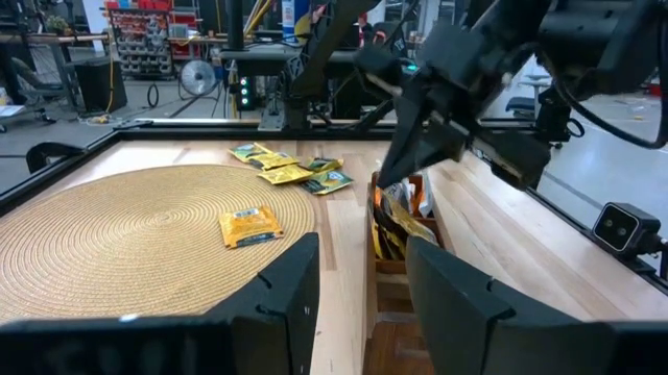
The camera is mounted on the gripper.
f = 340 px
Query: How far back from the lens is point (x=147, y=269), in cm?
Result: Somewhere near 32.2 centimetres.
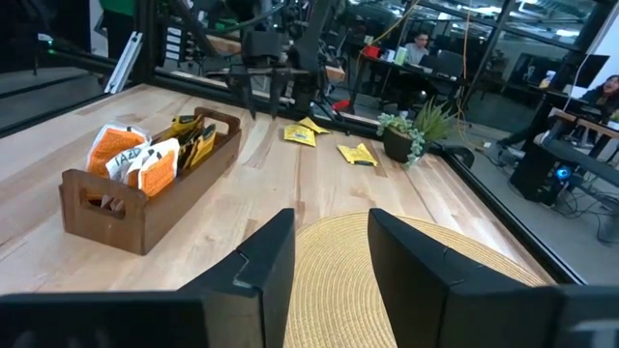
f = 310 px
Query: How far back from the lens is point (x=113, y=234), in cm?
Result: Somewhere near 27.2 centimetres.
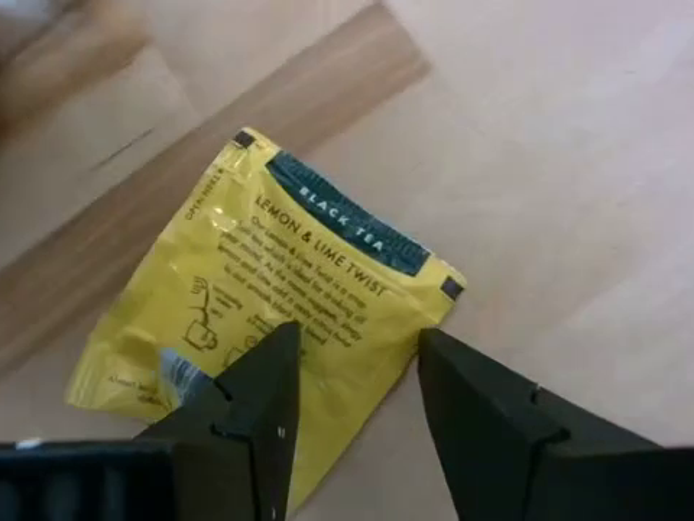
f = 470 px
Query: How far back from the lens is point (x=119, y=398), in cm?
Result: Somewhere near 9.3 centimetres.
